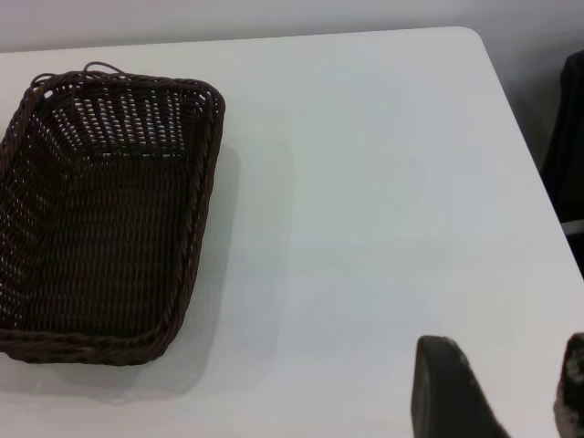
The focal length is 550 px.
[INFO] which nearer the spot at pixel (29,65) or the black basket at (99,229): the black basket at (99,229)
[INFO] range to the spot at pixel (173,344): 49.3 cm
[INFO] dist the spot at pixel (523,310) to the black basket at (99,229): 41.1 cm
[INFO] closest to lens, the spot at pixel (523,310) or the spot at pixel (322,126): the spot at pixel (523,310)
